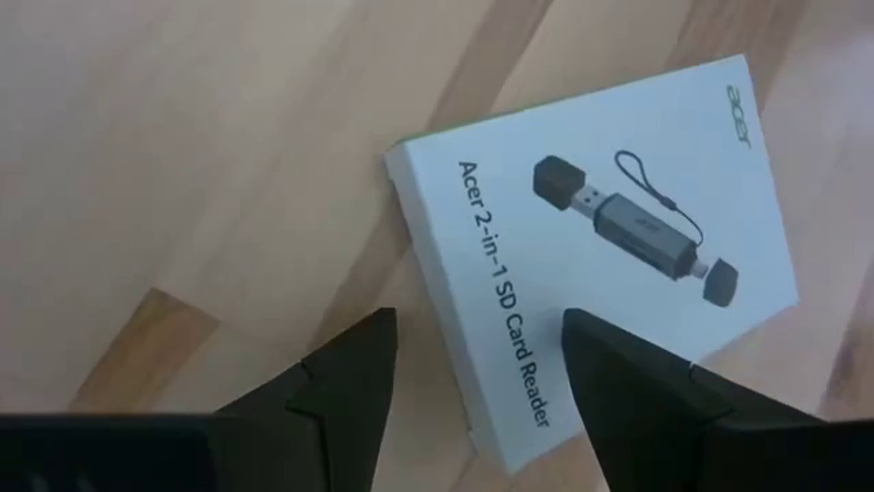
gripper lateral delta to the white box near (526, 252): Right by 0.01 m.
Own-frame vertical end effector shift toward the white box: Up.
